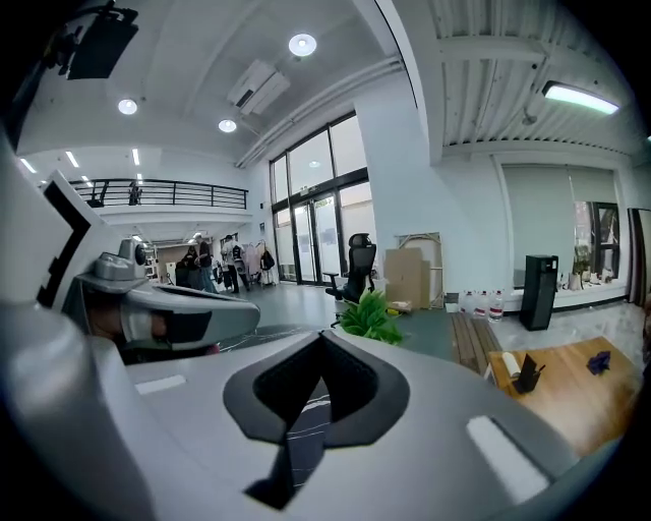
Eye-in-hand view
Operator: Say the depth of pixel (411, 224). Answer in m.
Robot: 2.471
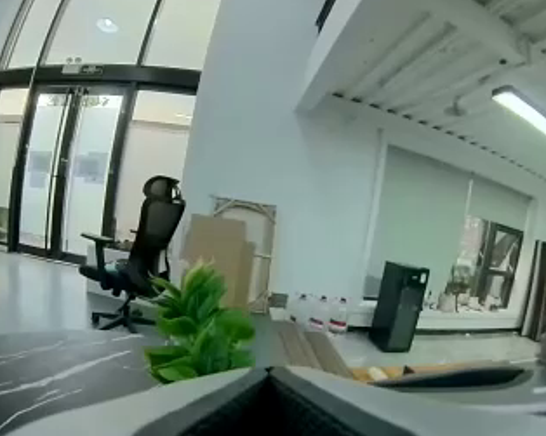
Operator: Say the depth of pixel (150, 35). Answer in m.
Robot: 3.069
